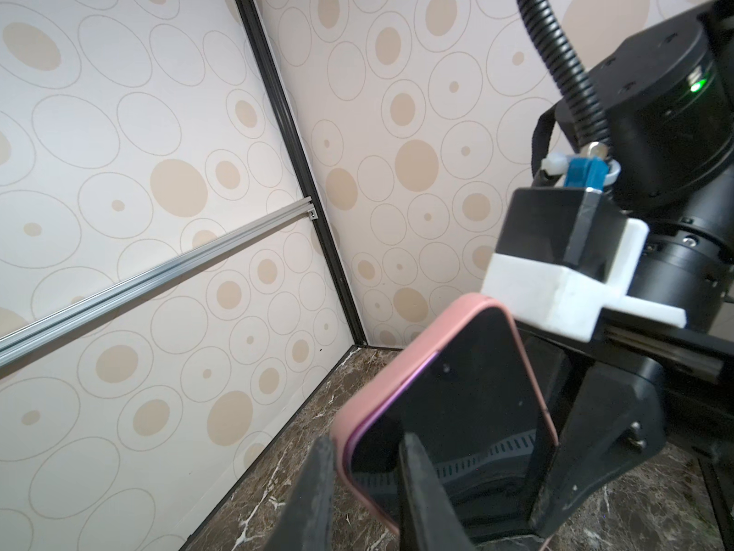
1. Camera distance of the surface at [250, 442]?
Roughly 70.7 cm
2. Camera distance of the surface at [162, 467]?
Roughly 56.5 cm
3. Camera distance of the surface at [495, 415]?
Roughly 11.5 cm
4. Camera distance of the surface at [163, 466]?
Roughly 56.5 cm
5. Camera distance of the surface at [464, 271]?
Roughly 73.9 cm
